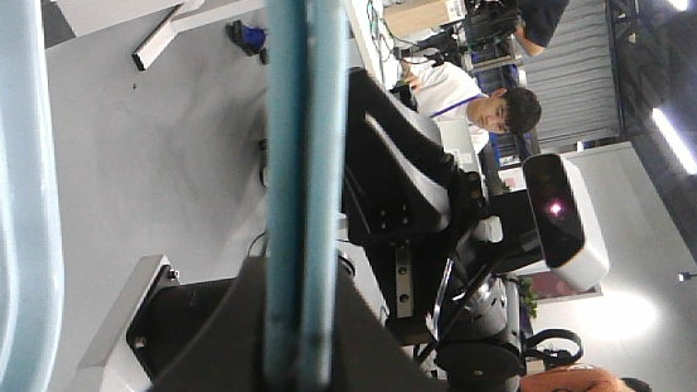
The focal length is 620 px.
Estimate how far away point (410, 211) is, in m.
0.317
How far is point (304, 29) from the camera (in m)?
0.078
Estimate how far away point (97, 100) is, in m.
1.617
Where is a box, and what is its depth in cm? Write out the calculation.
Pixel: (439, 9)
Endpoints: (387, 24), (462, 2)
Apparent size = √((462 - 387)² + (24 - 2)²) = 78 px
Actual size ≈ 26.3 cm
Distance = focal length · actual size / apparent size = 620 · 26.3 / 78 = 209.1 cm
